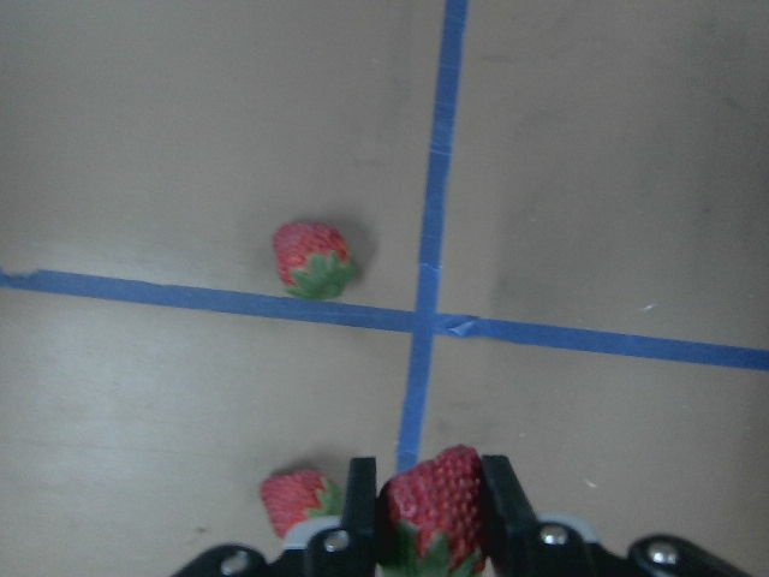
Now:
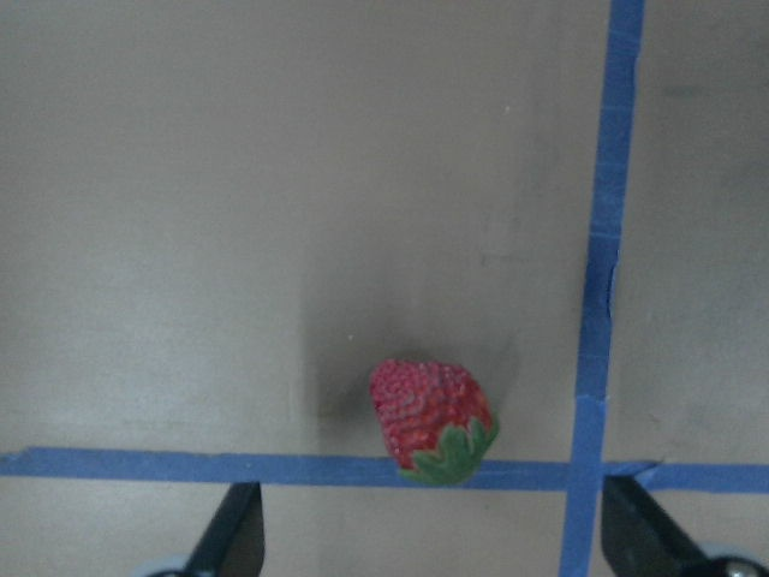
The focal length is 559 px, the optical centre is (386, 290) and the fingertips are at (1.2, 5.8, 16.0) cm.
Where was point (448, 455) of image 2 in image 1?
[313, 270]
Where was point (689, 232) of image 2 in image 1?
[497, 153]
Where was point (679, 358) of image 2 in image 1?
[491, 242]
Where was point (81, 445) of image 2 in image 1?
[74, 271]
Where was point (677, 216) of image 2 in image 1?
[488, 142]
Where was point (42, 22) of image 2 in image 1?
out of view
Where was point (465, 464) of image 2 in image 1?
[324, 280]
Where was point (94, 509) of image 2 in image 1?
[80, 317]
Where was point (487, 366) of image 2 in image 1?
[357, 239]
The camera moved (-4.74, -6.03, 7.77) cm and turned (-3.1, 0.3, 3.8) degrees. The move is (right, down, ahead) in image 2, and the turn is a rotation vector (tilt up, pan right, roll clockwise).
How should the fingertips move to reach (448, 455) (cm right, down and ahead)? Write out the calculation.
Same point in image 1: (313, 270)
Lens distortion: small
Corrected for the turn = (313, 270) rotated by (3.1, -0.3, -3.8) degrees = (308, 245)
Shift in y = 245 - 455 = -210 px
Pixels from centre = 245 - 290 = -45 px
Depth = (focal length · move down - pixels from centre · move ahead) / shift = (559 · (-6.03) - (-45) · 7.77) / (-210) = (-3370.77 - (-349.65)) / (-210) = -3021.12 / (-210) = 14.4 cm
Right of the camera = (x - centre x) · depth / focal length = (448 - 386) · 14.4 / 559 = 1.6 cm
Down from the camera = (y - centre y) · depth / focal length = (455 - 290) · 14.4 / 559 = 4.3 cm
From the fingertips = (right, down, depth) - fingertips = (1.6, 4.3, 14.4) - (1.2, 5.8, 16.0) = (0.4, -1.5, -1.6) cm
Between the fingers? maybe
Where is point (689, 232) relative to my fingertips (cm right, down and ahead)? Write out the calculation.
Same point in image 1: (497, 153)
Lens distortion: small
Corrected for the turn = (497, 153) rotated by (3.1, -0.3, -3.8) degrees = (485, 114)
Shift in x = 485 - 689 = -204 px
Pixels from centre = 485 - 386 = 99 px
Depth = (focal length · move right - pixels from centre · move ahead) / shift = (559 · (-4.74) - 99 · 7.77) / (-204) = (-2649.66 - 769.23) / (-204) = -3418.89 / (-204) = 16.8 cm
Right of the camera = (x - centre x) · depth / focal length = (689 - 386) · 16.8 / 559 = 9.1 cm
Down from the camera = (y - centre y) · depth / focal length = (232 - 290) · 16.8 / 559 = -1.7 cm
From the fingertips = (right, down, depth) - fingertips = (9.1, -1.7, 16.8) - (1.2, 5.8, 16.0) = (7.9, -7.5, 0.8) cm
Between the fingers? no
